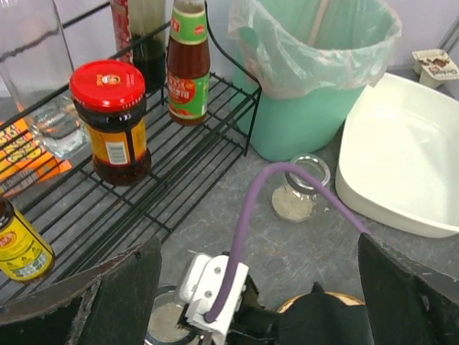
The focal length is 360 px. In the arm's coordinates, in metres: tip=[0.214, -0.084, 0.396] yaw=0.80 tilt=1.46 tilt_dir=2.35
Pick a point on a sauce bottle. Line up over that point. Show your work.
Sauce bottle: pixel (188, 51)
Where the gripper would land: (224, 329)
Error right in the image ≈ -0.059 m
Error up in the image ≈ 0.298 m
Image right, in the arm's axes = (cos(yaw), sin(yaw)) = (cos(0.80), sin(0.80)) = (0.697, 0.717)
Image up, in the arm's axes = (-sin(yaw), cos(yaw)) = (-0.717, 0.697)
Move = error right × image right + error up × image up = -0.059 × (0.697, 0.717) + 0.298 × (-0.717, 0.697) = (-0.255, 0.165) m
Goal = tip + move = (0.214, -0.084) + (-0.255, 0.165) = (-0.041, 0.081) m
Distance to move = √((-0.255)² + 0.165²) = 0.304 m
Lined up already (within 0.02 m)? 0.304 ≥ 0.02, so no
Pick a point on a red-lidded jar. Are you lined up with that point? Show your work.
Red-lidded jar: pixel (106, 88)
Where the gripper would land: (224, 329)
Error right in the image ≈ -0.123 m
Error up in the image ≈ 0.200 m
Image right, in the arm's axes = (cos(yaw), sin(yaw)) = (cos(0.80), sin(0.80)) = (0.697, 0.717)
Image up, in the arm's axes = (-sin(yaw), cos(yaw)) = (-0.717, 0.697)
Move = error right × image right + error up × image up = -0.123 × (0.697, 0.717) + 0.200 × (-0.717, 0.697) = (-0.229, 0.051) m
Goal = tip + move = (0.214, -0.084) + (-0.229, 0.051) = (-0.015, -0.033) m
Distance to move = √((-0.229)² + 0.051²) = 0.235 m
Lined up (within 0.02 m)? 0.235 ≥ 0.02, so no
